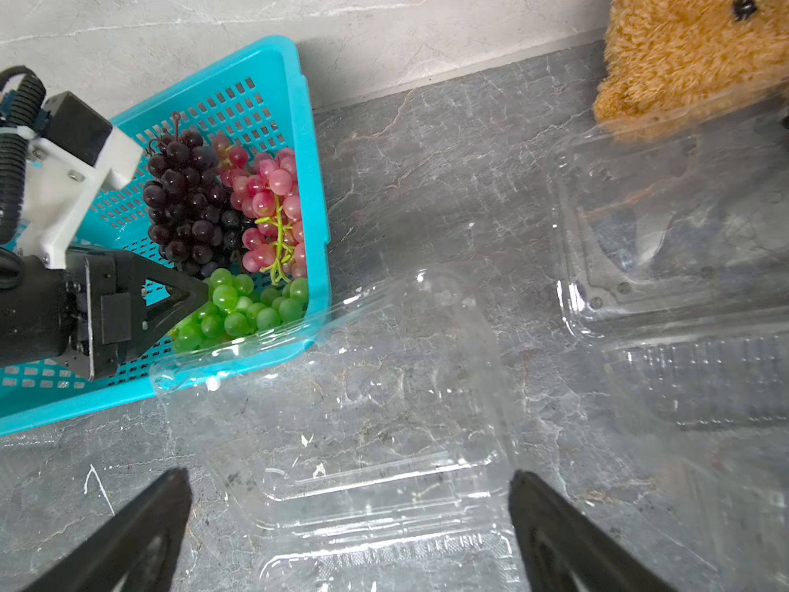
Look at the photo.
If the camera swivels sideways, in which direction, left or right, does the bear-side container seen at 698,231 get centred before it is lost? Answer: Right.
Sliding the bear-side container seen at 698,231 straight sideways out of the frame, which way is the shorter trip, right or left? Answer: Right.
